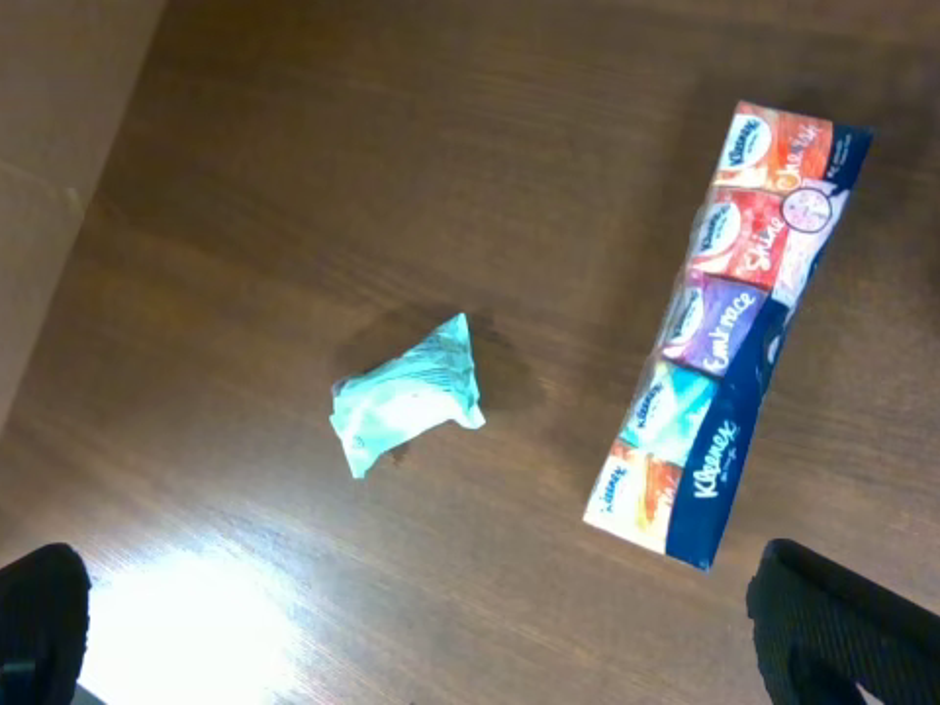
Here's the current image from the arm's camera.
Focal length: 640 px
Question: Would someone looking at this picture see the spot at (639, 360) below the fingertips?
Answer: No.

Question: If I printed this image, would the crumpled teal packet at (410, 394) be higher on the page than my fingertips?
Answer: Yes.

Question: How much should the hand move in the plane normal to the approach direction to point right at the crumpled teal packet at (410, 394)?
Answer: Move 0.023m to the left and 0.141m down.

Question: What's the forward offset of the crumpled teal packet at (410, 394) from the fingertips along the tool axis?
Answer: Approximately 0.302m.

